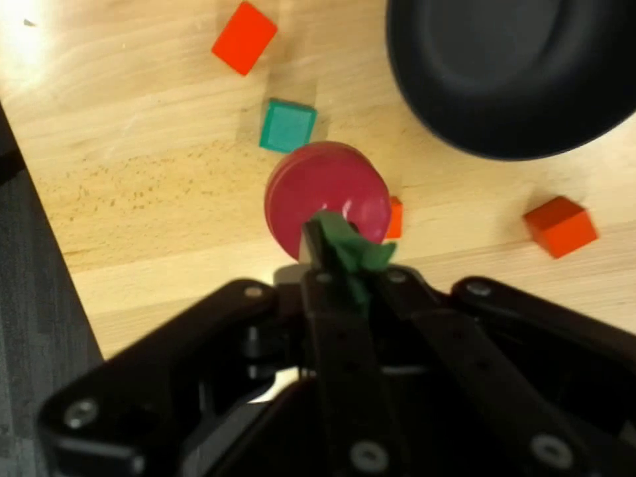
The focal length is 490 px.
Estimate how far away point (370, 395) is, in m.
0.077
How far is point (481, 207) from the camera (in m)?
0.380
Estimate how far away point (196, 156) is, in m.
0.372
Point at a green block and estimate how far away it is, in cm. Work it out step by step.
Position in the image: (291, 118)
Edge pixels: (282, 152), (294, 103)
Size in the image = sqrt((294 - 282)^2 + (152 - 103)^2) = 50 px
Real size: about 3.3 cm
Depth = focal length * real size / size in the image = 490 * 3.3 / 50 = 32.3 cm
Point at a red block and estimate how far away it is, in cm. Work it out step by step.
Position in the image: (250, 30)
Edge pixels: (226, 25), (262, 50)
Size in the image = sqrt((262 - 226)^2 + (50 - 25)^2) = 44 px
Real size: about 2.7 cm
Depth = focal length * real size / size in the image = 490 * 2.7 / 44 = 30.1 cm
